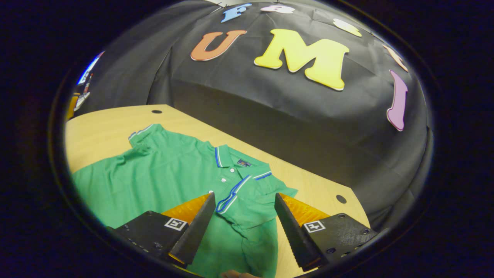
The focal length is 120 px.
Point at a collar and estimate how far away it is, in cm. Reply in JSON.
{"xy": [257, 170], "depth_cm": 31.4}
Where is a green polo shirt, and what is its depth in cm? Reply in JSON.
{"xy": [172, 168], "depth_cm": 21.3}
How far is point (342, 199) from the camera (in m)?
0.296
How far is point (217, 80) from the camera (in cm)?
45.2
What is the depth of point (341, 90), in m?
0.300
